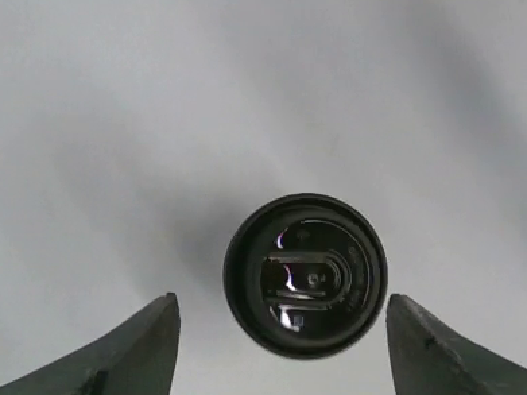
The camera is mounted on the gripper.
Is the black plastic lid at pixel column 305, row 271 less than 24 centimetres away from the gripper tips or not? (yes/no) Yes
